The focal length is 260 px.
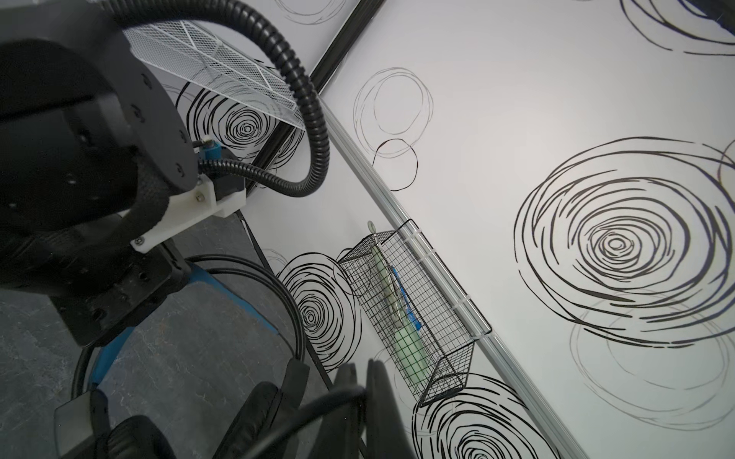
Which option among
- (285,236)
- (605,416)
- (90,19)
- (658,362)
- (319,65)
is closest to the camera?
(90,19)

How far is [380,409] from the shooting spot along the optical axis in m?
0.07

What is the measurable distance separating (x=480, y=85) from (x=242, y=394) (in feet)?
2.49

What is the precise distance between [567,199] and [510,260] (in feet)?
0.46

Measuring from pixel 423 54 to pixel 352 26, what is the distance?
19.1 cm

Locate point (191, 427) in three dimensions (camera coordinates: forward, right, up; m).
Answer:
(0.436, -0.284, -0.316)

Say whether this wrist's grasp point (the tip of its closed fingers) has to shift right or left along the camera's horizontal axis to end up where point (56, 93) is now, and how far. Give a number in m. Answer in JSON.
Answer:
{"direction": "left", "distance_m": 0.100}

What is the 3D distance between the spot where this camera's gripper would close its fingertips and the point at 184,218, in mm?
178

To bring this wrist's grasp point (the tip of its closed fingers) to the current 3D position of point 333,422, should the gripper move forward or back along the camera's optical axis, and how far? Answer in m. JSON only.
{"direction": "back", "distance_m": 0.029}

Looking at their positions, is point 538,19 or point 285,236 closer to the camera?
point 538,19

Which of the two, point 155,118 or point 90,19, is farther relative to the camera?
point 155,118

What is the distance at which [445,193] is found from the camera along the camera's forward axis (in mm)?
563

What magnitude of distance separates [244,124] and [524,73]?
25.18 inches

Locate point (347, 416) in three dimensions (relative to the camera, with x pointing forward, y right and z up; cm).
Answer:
(6.7, -0.3, -4.6)

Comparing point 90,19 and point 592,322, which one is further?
point 592,322

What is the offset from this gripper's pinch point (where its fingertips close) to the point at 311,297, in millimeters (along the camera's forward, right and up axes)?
(659, -138, -139)

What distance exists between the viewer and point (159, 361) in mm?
457

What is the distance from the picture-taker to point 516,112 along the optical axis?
19.28 inches

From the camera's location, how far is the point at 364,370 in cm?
67.9

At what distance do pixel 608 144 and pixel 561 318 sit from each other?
0.958 feet

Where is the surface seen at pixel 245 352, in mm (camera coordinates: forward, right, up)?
(575, -253, -259)

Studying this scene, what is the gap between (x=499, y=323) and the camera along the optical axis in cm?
51.6

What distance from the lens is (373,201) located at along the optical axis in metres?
0.66

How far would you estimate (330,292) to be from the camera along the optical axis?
72.8 cm

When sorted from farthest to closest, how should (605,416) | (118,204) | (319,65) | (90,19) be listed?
(319,65) > (605,416) > (118,204) > (90,19)

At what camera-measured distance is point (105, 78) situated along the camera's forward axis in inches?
3.48

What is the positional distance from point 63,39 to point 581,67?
62.8 centimetres
